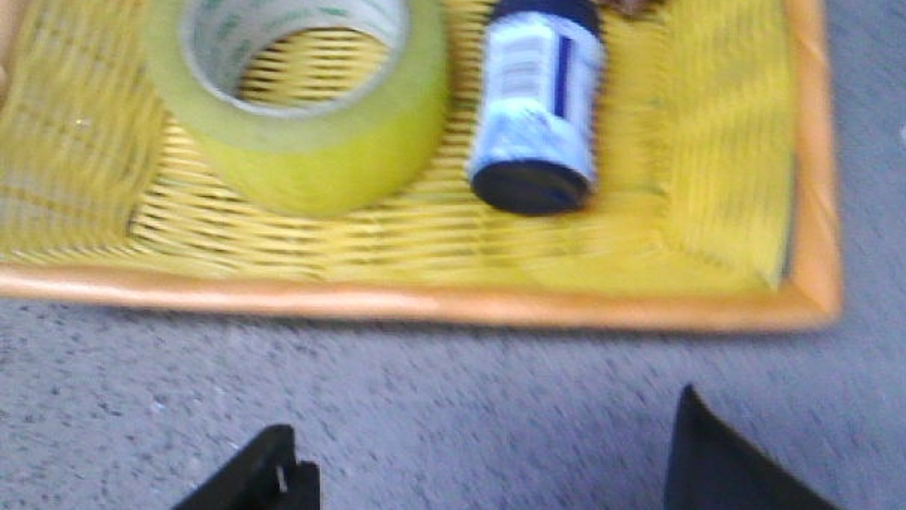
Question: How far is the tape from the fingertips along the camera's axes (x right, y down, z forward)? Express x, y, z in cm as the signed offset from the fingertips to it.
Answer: (-7.6, -12.1, 21.1)

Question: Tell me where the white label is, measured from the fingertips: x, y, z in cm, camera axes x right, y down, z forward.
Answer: (1.9, -9.5, 14.8)

